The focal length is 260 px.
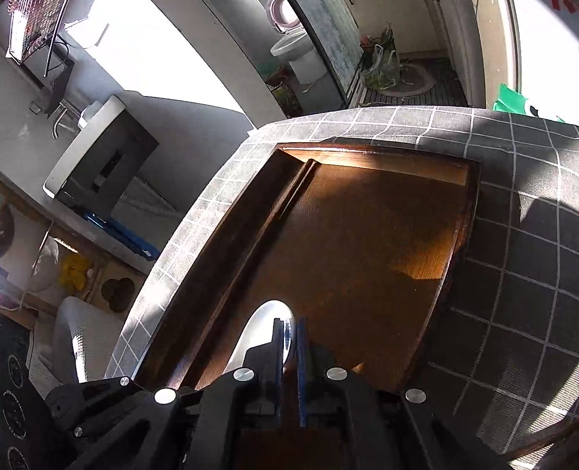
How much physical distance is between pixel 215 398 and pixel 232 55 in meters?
0.655

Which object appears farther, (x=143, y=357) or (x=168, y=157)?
(x=168, y=157)

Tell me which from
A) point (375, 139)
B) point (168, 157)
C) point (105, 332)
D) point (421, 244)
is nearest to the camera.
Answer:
point (421, 244)

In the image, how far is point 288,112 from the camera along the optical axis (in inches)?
55.26

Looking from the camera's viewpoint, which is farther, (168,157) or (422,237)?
(168,157)

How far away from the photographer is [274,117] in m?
0.637

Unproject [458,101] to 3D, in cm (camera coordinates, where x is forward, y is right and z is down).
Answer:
(95.1, 84.6, -69.9)

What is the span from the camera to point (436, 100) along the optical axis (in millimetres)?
1029

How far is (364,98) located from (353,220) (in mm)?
1394

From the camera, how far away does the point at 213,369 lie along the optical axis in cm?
15.2

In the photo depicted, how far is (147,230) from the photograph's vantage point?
92.1 centimetres

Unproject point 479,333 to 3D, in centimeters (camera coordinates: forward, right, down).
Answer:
(9.9, 10.1, 4.9)

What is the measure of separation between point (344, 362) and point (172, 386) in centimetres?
14.0

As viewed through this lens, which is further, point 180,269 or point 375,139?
point 180,269

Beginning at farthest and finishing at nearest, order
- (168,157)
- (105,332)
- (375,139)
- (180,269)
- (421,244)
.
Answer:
(168,157), (105,332), (180,269), (375,139), (421,244)

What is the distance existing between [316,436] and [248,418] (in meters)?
0.066

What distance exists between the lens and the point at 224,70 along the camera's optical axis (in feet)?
1.573

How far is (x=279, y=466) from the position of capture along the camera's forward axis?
0.316 feet

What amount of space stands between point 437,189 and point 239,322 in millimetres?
161

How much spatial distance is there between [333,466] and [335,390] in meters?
0.068

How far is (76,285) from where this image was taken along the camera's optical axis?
0.849 m

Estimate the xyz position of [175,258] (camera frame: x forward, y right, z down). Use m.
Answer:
(0.262, -0.126, 0.024)

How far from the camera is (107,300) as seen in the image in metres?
0.886
